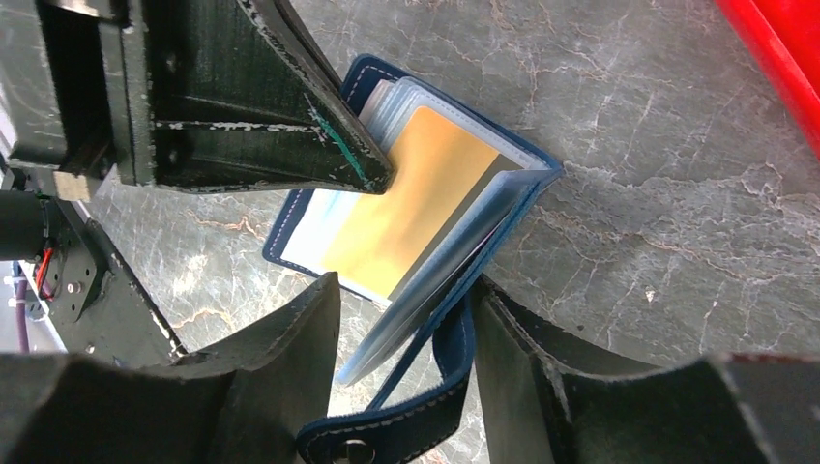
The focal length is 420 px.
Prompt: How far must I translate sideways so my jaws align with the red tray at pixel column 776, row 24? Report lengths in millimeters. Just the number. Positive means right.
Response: 103

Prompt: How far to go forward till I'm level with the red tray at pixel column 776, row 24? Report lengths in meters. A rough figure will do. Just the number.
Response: 0.04

